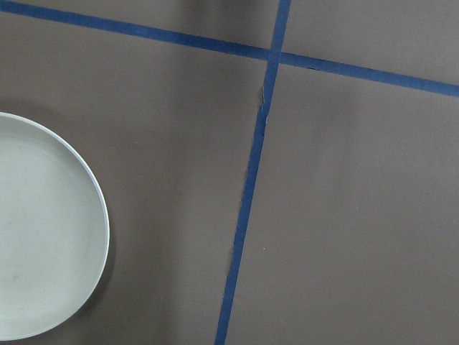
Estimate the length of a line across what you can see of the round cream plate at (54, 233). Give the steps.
True size ≈ 17.8 cm
Edge pixels: (54, 134), (54, 326)
Size in pixels = 326 − 134 = 192 px
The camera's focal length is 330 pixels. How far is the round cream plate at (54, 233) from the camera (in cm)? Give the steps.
Depth = focal length × true size / size in pixels = 330 × 17.8 / 192 = 30.6 cm
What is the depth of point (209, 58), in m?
0.298
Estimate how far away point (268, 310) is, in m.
0.324
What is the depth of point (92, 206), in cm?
30.3
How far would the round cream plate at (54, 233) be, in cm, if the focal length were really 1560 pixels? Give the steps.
Depth = focal length × true size / size in pixels = 1560 × 17.8 / 192 = 144.6 cm
